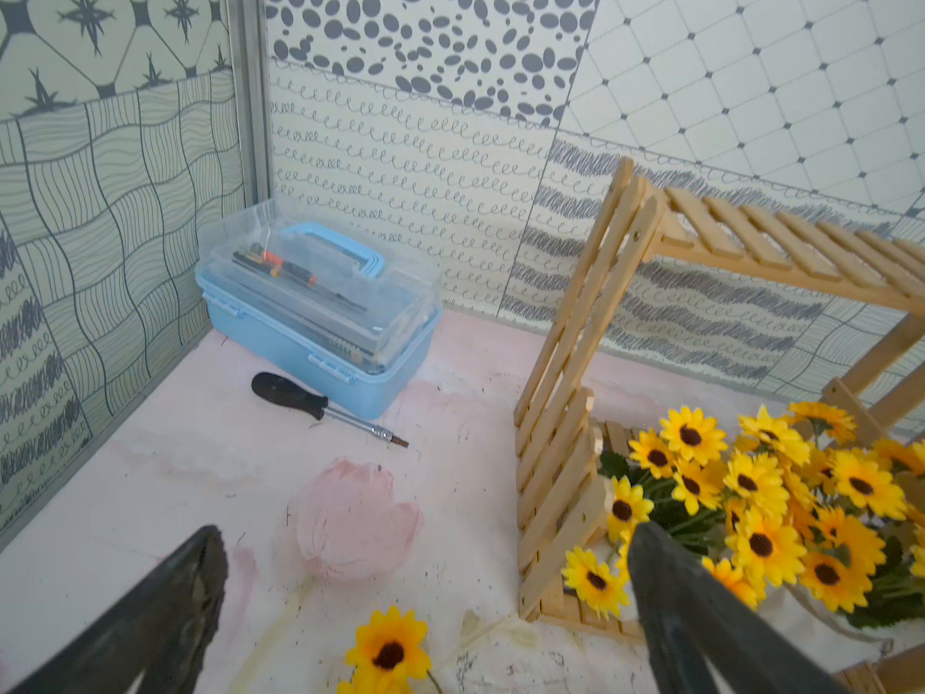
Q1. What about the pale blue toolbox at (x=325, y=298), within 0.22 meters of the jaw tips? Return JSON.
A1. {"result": false}

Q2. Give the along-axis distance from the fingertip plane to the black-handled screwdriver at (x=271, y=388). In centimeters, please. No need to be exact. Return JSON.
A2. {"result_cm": 30}

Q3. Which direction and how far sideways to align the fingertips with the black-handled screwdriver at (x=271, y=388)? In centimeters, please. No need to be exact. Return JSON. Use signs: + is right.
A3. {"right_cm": -16}

